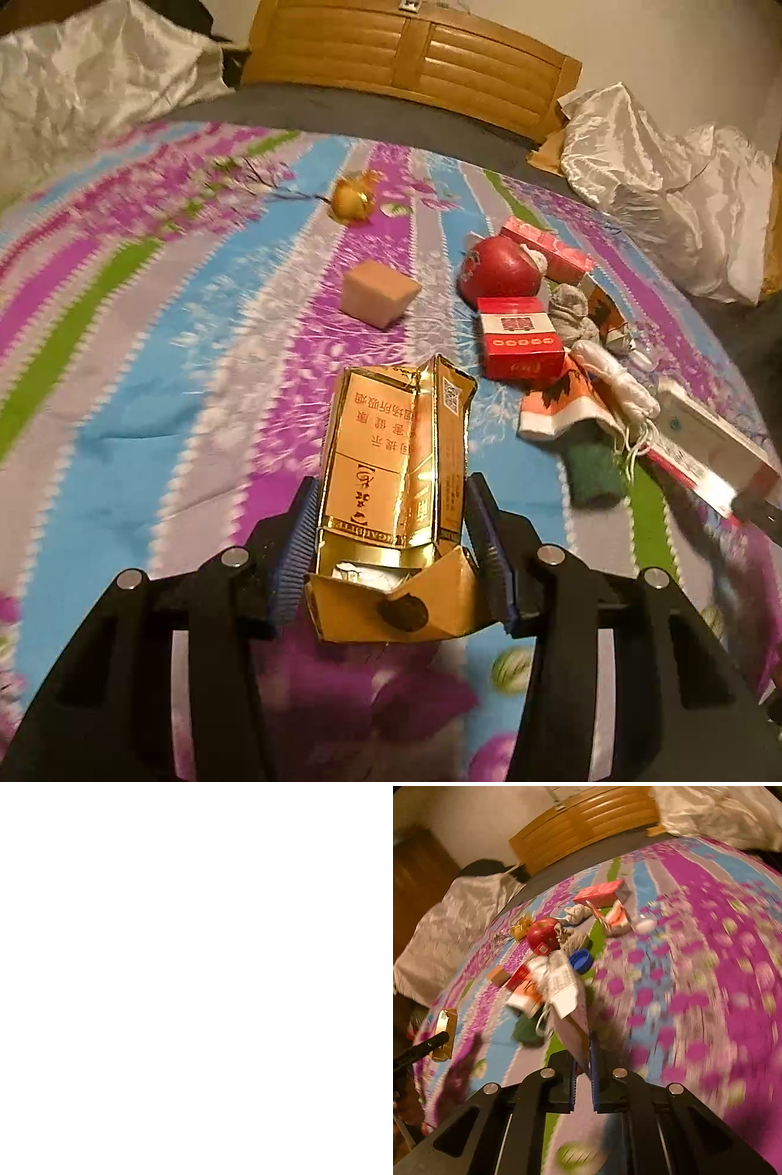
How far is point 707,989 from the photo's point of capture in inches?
5.72

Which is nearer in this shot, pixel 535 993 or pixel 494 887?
pixel 535 993

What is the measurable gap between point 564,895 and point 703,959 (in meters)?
0.545

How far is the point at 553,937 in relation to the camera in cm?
32.8

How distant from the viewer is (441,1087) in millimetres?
245

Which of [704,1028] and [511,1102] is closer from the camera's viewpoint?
[511,1102]

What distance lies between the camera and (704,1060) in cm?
11.0

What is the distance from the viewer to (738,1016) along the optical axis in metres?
0.113

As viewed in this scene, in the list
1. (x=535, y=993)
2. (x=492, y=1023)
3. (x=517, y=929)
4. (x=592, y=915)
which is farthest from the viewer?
(x=517, y=929)

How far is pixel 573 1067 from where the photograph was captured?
8.3cm

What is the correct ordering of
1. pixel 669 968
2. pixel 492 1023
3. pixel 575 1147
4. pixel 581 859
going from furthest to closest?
pixel 581 859 → pixel 492 1023 → pixel 669 968 → pixel 575 1147

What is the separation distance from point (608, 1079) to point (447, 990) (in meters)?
0.899

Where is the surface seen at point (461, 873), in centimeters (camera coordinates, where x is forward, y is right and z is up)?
(151.9, -148.4, 130.7)

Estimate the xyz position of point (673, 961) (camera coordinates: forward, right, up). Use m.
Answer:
(0.187, 0.095, 0.021)

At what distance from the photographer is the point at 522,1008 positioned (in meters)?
0.216

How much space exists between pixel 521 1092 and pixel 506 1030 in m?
0.225

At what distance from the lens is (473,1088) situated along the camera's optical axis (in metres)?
0.210

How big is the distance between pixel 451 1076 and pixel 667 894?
0.541m

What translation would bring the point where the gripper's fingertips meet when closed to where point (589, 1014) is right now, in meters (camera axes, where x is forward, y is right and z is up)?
(0.073, 0.005, 0.006)

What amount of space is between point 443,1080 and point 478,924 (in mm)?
1459

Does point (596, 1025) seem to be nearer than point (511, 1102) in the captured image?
No

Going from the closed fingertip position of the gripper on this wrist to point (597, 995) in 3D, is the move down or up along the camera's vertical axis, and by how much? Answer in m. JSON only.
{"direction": "up", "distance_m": 0.025}

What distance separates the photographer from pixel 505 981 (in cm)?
36.3

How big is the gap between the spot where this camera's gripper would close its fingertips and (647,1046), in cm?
5.8

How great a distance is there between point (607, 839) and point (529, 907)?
1.025 meters

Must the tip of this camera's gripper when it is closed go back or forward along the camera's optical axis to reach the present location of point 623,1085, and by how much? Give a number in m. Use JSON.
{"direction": "back", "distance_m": 0.059}

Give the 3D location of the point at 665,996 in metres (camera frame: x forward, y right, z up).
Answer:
(0.166, 0.076, -0.015)
